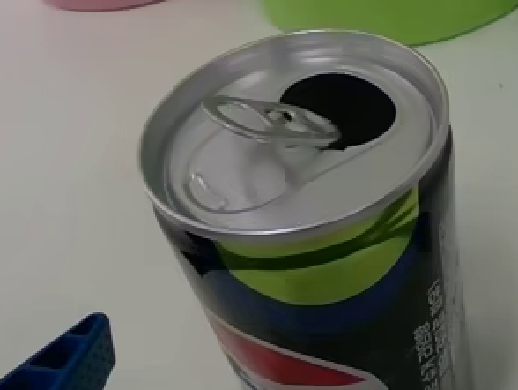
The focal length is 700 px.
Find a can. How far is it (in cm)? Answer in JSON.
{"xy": [316, 214], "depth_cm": 9.8}
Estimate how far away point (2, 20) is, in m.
0.39
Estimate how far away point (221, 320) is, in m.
0.12
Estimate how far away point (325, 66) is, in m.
0.13
